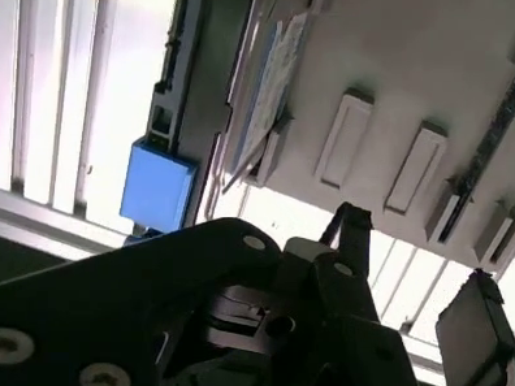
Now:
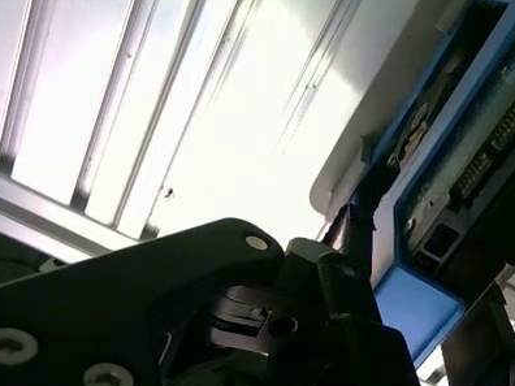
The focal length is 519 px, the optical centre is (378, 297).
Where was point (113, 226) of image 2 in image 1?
[50, 205]
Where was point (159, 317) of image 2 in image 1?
on the gripper
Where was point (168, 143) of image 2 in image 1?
[76, 126]
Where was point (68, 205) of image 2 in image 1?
[8, 192]
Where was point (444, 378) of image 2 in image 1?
hidden
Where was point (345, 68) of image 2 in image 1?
hidden
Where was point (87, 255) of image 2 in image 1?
[35, 234]
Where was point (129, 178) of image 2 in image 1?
[52, 162]
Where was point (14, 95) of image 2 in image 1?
out of view
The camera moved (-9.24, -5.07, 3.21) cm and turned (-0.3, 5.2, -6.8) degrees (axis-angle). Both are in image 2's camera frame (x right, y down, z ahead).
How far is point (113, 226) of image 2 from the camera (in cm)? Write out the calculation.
Same point in image 1: (50, 205)
Lens distortion: small
Corrected for the turn = (50, 205) rotated by (0.3, -5.2, 6.8) degrees = (-6, 153)
Shift in x = -6 - 113 = -119 px
Pixels from centre = -6 - 378 = -384 px
Depth = (focal length · move right - pixels from centre · move ahead) / shift = (519 · (-9.24) - (-384) · 3.21) / (-119) = (-4795.56 - (-1232.64)) / (-119) = -3562.92 / (-119) = 29.9 cm
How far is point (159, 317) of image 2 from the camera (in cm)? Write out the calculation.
Same point in image 1: it moves with the camera, so can't triangulate
Depth by eye ≈ 8.0 cm
